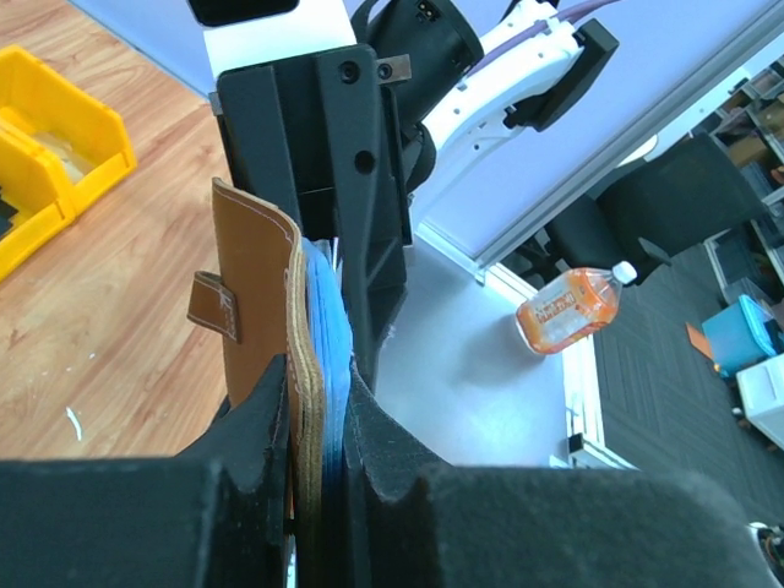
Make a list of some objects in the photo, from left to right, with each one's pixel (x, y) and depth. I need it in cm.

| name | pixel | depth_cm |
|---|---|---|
| orange drink bottle | [580, 303] | 83.6 |
| black office chair | [663, 207] | 231.5 |
| blue plastic bin | [738, 337] | 351.3 |

